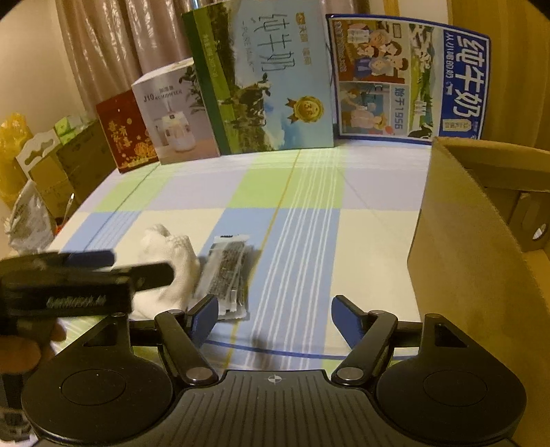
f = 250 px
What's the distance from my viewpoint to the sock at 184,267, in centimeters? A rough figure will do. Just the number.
22

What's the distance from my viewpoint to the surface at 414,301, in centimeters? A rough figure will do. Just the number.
19

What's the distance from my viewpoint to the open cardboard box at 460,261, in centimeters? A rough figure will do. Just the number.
11

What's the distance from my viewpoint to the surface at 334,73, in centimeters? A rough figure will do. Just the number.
34

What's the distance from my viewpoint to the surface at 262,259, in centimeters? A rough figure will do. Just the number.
26

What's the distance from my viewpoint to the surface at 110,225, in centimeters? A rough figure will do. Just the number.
36

